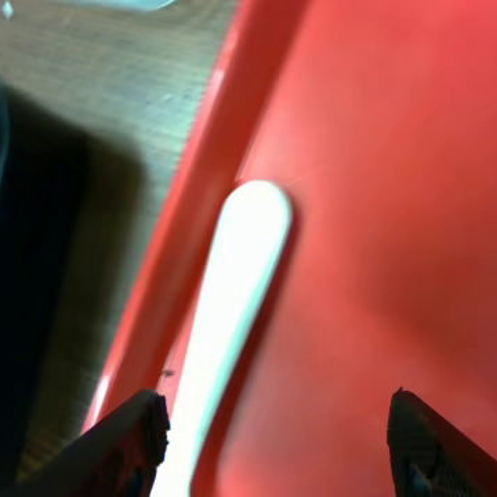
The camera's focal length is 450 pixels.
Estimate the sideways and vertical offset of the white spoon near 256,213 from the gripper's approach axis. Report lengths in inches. 0.2 inches left, 0.9 inches up.
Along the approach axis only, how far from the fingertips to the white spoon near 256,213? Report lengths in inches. 2.5 inches.
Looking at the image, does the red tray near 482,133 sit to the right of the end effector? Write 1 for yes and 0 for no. 1
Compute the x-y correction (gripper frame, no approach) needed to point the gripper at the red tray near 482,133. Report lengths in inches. 2.3 inches right, 1.9 inches up.
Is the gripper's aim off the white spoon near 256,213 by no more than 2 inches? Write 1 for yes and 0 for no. 1
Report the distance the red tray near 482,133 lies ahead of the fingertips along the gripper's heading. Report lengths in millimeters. 57 millimeters.
